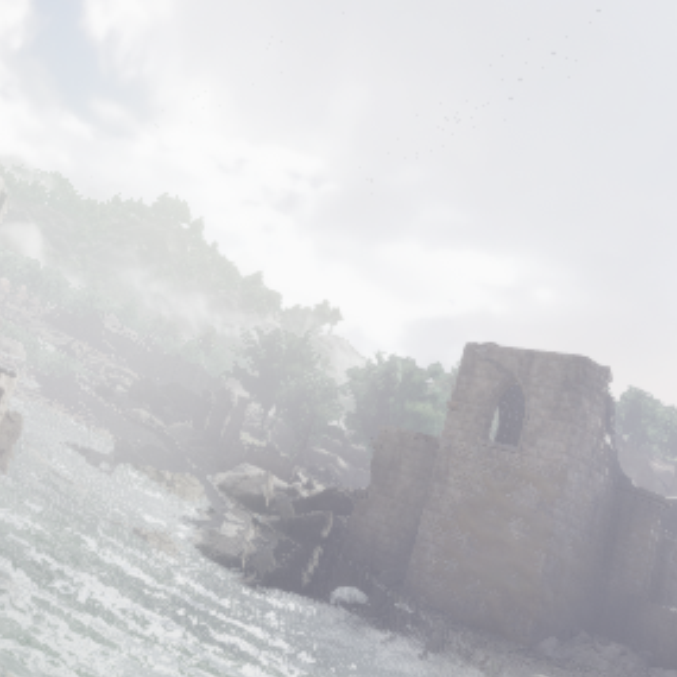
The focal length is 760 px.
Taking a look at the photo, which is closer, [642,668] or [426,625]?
[642,668]

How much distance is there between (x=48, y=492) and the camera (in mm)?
29791

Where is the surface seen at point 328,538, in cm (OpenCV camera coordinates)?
(-98, 983, 4305)

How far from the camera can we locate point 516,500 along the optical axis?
35.0m

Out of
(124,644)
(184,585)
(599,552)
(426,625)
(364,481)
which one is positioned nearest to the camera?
(124,644)

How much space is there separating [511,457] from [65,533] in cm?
1884

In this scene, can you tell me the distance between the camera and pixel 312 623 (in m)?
30.8

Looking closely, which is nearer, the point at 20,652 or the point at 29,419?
the point at 20,652

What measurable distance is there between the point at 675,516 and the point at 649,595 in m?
6.91

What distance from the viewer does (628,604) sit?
35.2 meters

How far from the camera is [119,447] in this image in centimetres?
6153

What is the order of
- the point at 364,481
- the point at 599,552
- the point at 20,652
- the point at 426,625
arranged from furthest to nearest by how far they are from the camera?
the point at 364,481 > the point at 599,552 > the point at 426,625 > the point at 20,652

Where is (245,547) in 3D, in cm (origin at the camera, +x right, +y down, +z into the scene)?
(-475, 948, 3855)

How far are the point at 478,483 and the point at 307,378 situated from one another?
41314 millimetres

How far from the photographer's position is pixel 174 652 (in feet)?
69.9

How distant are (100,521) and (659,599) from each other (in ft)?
73.4

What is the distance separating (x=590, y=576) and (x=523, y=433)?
5683 millimetres

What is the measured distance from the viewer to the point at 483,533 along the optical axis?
35.4m

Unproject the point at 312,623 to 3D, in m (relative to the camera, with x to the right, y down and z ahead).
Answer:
(-1.35, 9.98, 30.81)

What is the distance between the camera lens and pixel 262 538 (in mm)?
41205

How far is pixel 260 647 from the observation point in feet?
86.2

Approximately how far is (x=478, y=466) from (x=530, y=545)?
3.85m
